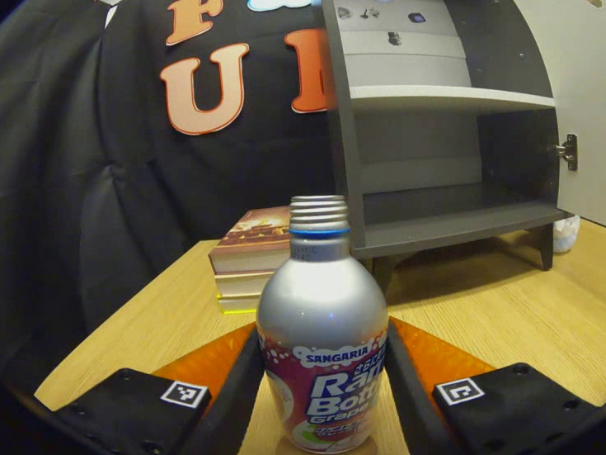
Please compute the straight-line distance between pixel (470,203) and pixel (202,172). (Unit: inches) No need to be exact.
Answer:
Just about 29 inches.
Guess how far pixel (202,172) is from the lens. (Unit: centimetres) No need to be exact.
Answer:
It's about 76 centimetres away.
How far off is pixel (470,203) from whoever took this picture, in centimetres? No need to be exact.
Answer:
38 centimetres.
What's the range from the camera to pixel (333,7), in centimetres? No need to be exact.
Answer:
20 centimetres.
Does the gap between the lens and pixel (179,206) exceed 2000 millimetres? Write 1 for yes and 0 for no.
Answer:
0
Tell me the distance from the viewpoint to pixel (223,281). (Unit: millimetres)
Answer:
Roughly 406 millimetres.
